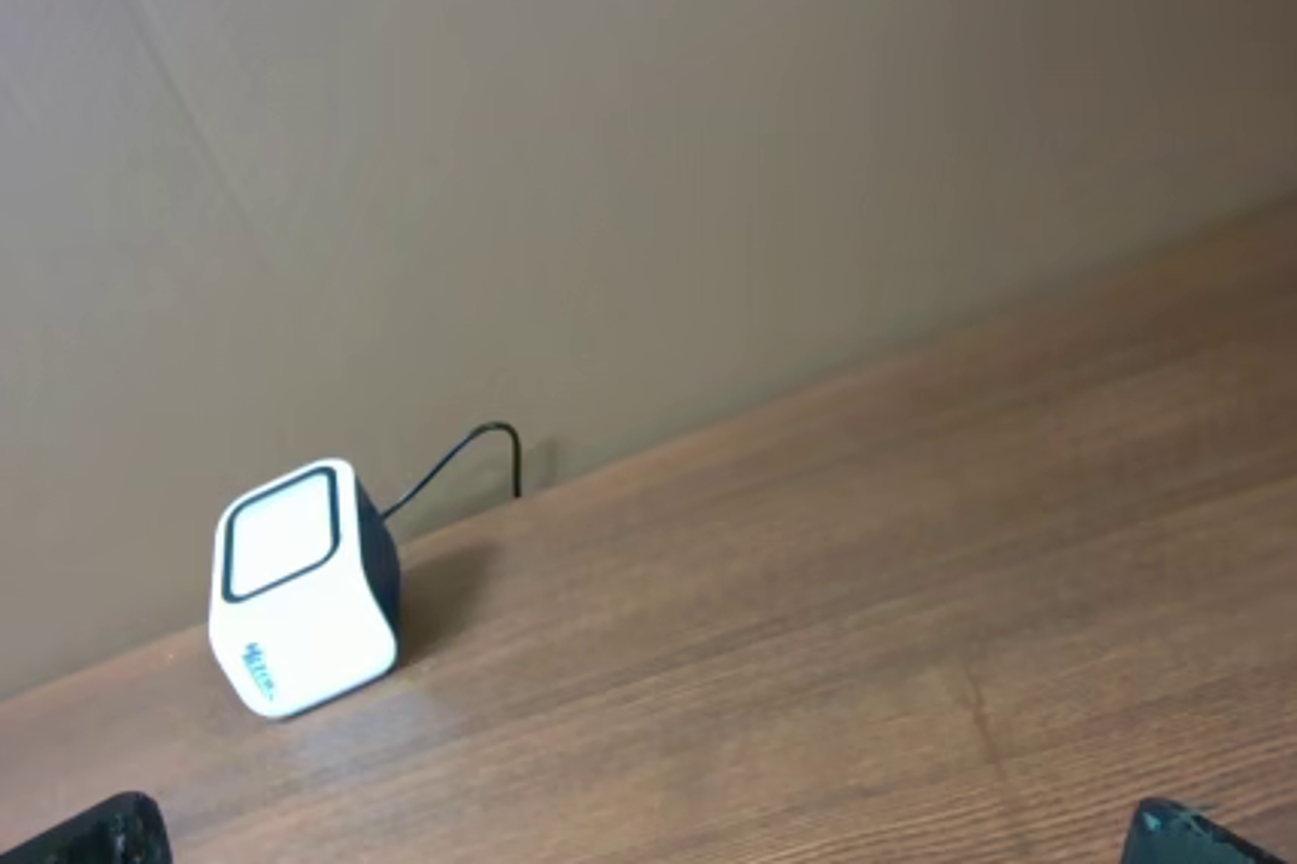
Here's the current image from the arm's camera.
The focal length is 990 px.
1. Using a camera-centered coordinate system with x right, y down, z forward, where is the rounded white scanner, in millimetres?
(-179, 41, 520)
